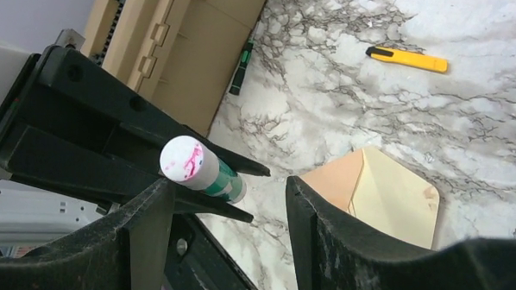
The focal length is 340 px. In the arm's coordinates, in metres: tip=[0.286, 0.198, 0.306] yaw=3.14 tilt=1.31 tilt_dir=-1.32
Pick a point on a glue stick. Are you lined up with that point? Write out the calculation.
Glue stick: pixel (189, 163)
Going straight down, the gripper lands at: (229, 182)
Offset right in the picture ≈ -0.001 m
Offset up in the picture ≈ 0.005 m
Picture right, in the arm's axes = (cos(yaw), sin(yaw)) = (cos(3.14), sin(3.14)) = (-1.000, 0.002)
Picture up, in the arm's axes = (-sin(yaw), cos(yaw)) = (-0.002, -1.000)
Move = offset right × picture right + offset up × picture up = -0.001 × (-1.000, 0.002) + 0.005 × (-0.002, -1.000) = (0.001, -0.005) m
Target = tip + move = (0.286, 0.198) + (0.001, -0.005) = (0.287, 0.193) m
Length of the move = √(0.001² + (-0.005)²) = 0.005 m
Lined up (within 0.02 m)? 0.005 < 0.02, so yes
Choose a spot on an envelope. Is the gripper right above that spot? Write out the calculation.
Envelope: pixel (365, 183)
Going straight down, the gripper lands at: (229, 182)
Offset right in the picture ≈ -0.067 m, ignoring height (the point only appears right of the landing spot because of the viewpoint)
Offset up in the picture ≈ 0.052 m
Picture right, in the arm's axes = (cos(yaw), sin(yaw)) = (cos(3.14), sin(3.14)) = (-1.000, 0.002)
Picture up, in the arm's axes = (-sin(yaw), cos(yaw)) = (-0.002, -1.000)
Move = offset right × picture right + offset up × picture up = -0.067 × (-1.000, 0.002) + 0.052 × (-0.002, -1.000) = (0.067, -0.052) m
Target = tip + move = (0.286, 0.198) + (0.067, -0.052) = (0.353, 0.146) m
Length of the move = √(0.067² + (-0.052)²) = 0.085 m
Lined up (within 0.02 m)? 0.085 ≥ 0.02, so no
